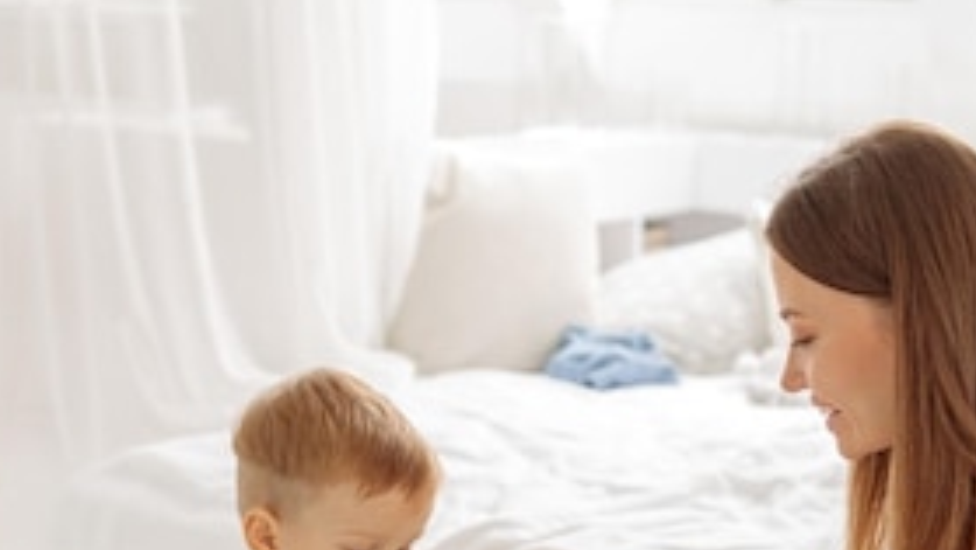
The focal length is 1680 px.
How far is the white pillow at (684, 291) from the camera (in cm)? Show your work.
Opposite edges: (595, 303), (773, 303)
Physical size ≈ 35.5 cm
Apparent size = 773 - 595 = 178 px
Distance = focal length · physical size / apparent size = 1680 · 35.5 / 178 = 335.1 cm
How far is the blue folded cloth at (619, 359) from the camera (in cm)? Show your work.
Opposite edges: (545, 359), (678, 372)
Physical size ≈ 24.8 cm
Apparent size = √((678 - 545)² + (372 - 359)²) = 134 px
Distance = focal length · physical size / apparent size = 1680 · 24.8 / 134 = 310.9 cm
